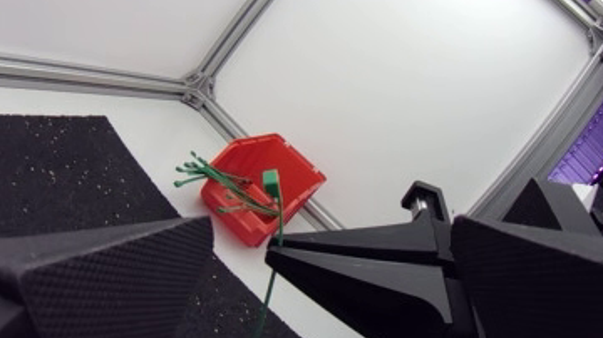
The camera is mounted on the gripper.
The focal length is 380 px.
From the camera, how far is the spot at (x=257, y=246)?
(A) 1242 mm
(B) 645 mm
(B)
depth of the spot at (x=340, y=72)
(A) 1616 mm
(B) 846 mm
(B)
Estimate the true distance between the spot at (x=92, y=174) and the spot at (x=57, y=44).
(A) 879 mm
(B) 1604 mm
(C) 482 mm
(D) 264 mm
(D)
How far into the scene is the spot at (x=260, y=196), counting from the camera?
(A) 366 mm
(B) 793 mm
(B)
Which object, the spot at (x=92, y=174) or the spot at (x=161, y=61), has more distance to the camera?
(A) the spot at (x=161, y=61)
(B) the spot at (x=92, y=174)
(A)
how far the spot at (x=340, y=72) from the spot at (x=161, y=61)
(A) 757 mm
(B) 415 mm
(B)
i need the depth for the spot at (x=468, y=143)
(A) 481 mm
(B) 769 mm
(B)
